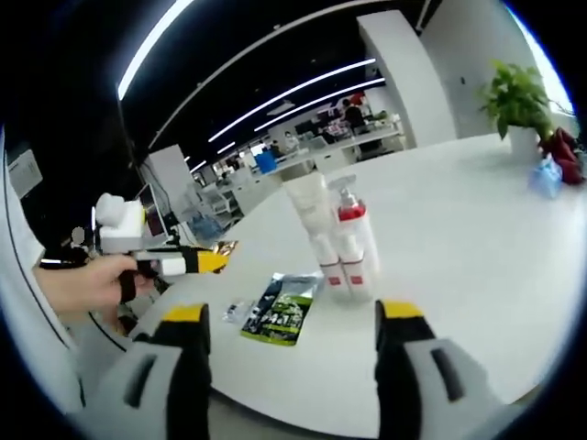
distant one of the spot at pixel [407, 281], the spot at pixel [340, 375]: The spot at pixel [407, 281]
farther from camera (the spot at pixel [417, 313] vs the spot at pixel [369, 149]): The spot at pixel [369, 149]
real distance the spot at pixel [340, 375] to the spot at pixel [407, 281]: 16.7 centimeters
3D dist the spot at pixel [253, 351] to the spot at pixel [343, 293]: 16.5 centimeters
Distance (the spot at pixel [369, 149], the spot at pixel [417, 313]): 355.6 centimeters
